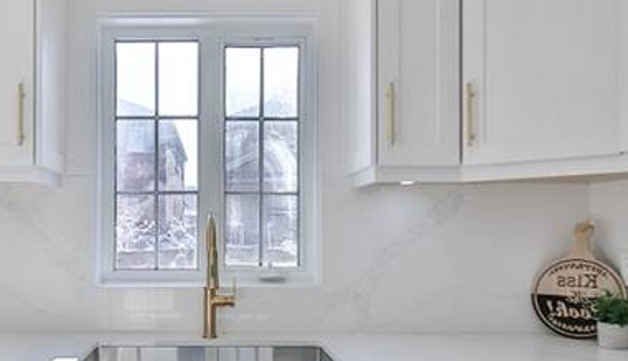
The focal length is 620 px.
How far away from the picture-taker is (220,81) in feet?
7.58

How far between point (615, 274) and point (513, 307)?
0.33 metres

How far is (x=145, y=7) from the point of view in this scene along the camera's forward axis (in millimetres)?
2208

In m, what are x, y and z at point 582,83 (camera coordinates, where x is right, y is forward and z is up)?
(0.69, 1.80, 0.25)

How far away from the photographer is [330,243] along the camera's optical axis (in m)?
2.23

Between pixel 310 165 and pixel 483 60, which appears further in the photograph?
pixel 310 165

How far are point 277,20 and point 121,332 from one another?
125 cm

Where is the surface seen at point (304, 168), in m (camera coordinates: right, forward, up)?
(-0.04, 2.34, 0.04)

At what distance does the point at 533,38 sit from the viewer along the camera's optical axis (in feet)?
6.15

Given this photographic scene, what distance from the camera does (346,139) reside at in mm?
2283

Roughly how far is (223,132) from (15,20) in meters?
0.81

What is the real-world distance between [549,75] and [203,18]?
1153 millimetres

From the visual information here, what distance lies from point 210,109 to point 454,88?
86 centimetres

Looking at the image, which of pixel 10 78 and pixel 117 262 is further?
pixel 117 262

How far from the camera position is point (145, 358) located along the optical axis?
1.97m

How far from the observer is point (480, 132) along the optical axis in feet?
6.33

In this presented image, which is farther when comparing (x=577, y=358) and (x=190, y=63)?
(x=190, y=63)

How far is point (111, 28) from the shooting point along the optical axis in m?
2.26

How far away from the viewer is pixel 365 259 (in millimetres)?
2240

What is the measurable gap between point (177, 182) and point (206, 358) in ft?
2.18

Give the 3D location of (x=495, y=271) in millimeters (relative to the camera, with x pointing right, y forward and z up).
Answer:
(621, 2286, -323)
